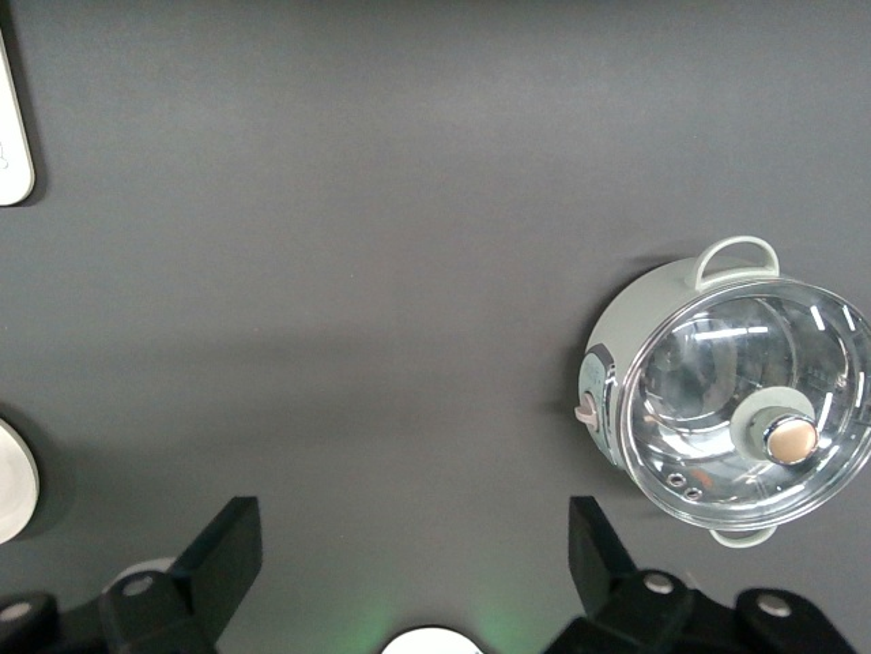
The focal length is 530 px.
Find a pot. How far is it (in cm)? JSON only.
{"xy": [724, 388], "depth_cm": 55.2}
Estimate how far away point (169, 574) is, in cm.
11.6
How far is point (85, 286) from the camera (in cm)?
57.0
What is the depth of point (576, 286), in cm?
57.0
